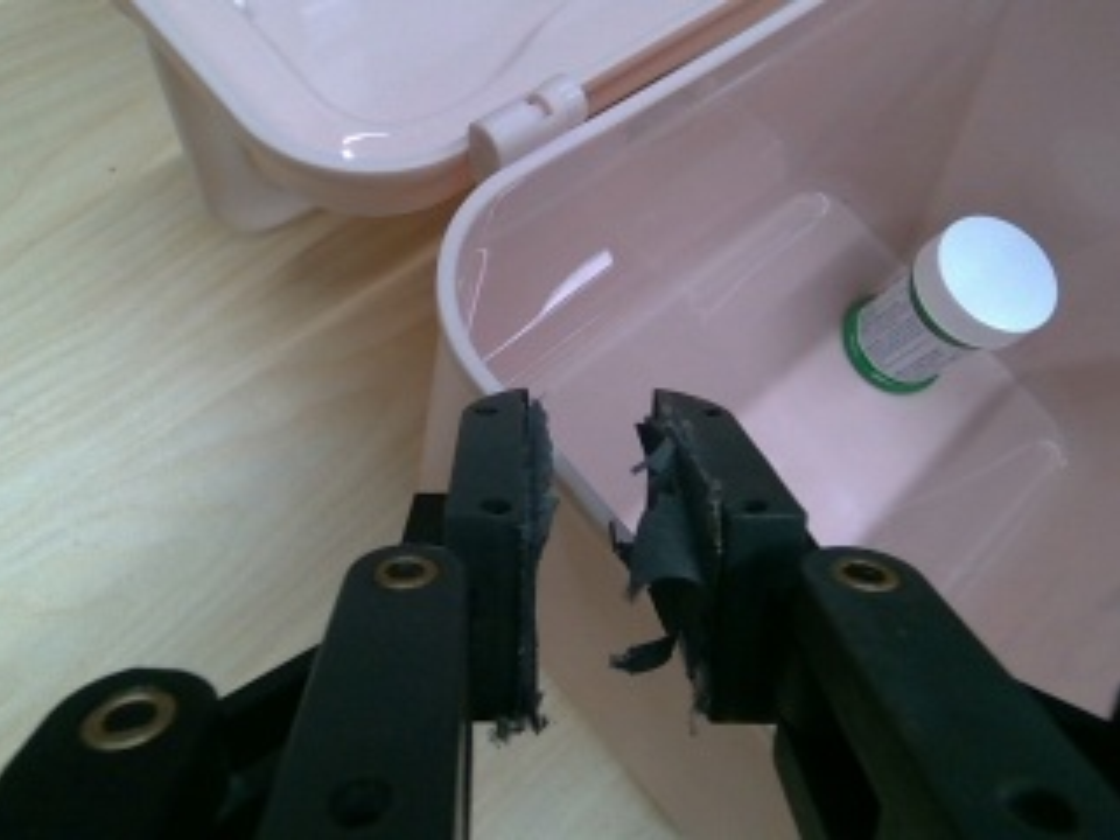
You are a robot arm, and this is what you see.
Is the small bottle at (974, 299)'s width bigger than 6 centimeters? No.
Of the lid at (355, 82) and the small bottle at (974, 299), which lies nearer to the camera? The lid.
